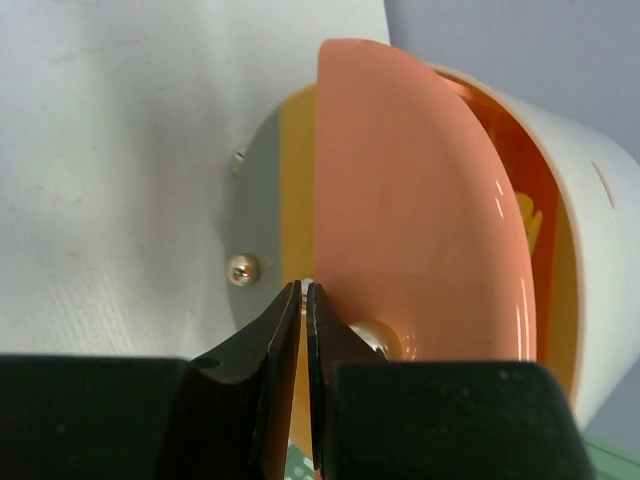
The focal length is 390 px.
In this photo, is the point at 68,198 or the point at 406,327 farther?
the point at 68,198

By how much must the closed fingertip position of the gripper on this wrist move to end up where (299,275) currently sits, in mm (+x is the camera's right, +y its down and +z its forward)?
(-6, 0, 77)

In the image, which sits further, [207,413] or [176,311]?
[176,311]

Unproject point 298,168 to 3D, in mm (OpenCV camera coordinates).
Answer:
(-12, -43, 220)

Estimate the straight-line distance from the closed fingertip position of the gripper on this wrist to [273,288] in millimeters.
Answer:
105

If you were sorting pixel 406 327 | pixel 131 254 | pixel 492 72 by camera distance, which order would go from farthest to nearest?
1. pixel 492 72
2. pixel 131 254
3. pixel 406 327

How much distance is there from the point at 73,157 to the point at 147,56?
0.282 ft

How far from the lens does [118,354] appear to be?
0.273 meters

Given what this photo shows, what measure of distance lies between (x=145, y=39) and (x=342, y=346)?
0.274 metres

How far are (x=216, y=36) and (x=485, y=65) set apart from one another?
0.823 ft

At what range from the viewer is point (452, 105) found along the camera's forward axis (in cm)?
11.3

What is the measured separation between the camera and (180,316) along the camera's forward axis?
30.0cm

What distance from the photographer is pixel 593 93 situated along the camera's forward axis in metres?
0.319

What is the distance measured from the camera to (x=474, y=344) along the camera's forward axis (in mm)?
111

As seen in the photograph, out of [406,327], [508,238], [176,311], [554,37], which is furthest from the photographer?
[554,37]

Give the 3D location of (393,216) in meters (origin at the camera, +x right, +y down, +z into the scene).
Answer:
(0.023, -0.009, 0.125)

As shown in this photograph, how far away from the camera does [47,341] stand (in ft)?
0.806

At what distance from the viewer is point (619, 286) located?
0.163 m

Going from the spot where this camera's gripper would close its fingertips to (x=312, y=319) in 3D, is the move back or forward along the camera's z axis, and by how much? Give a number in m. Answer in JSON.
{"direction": "back", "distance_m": 0.046}

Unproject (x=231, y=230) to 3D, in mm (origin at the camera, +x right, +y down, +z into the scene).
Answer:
(-73, -13, 321)

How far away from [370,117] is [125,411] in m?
0.115

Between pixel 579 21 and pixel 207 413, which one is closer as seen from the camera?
pixel 207 413

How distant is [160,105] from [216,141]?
4.7 cm

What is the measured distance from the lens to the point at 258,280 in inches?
10.41

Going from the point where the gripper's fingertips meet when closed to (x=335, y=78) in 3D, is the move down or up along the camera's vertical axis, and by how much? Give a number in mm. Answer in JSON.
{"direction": "up", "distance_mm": 74}

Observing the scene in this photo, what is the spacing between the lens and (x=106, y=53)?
9.90 inches

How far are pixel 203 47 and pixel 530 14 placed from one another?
27.7 centimetres
